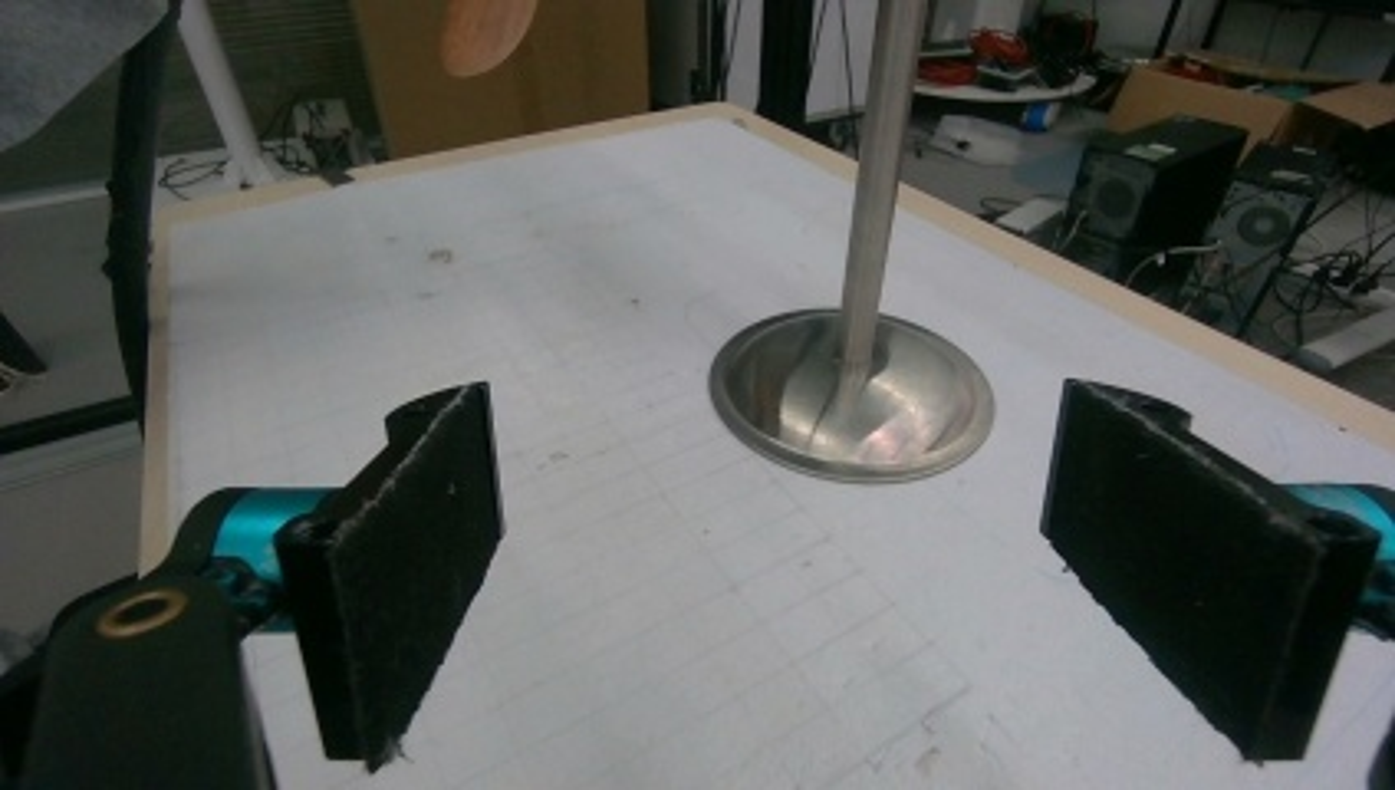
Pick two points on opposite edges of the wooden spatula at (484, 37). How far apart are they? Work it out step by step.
Actual span ≈ 3.6 cm
Opposite edges: (442, 37), (521, 37)
Span in the image = 521 − 442 = 79 px
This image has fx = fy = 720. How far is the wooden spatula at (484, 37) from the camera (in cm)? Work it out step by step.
Distance from the camera = focal length × actual span / span in the image = 720 × 3.6 / 79 = 32.8 cm
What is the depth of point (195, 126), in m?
2.46
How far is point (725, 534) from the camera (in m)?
0.30
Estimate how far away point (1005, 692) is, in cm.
24.3
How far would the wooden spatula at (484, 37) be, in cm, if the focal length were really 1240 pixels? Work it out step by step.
Distance from the camera = focal length × actual span / span in the image = 1240 × 3.6 / 79 = 56.5 cm
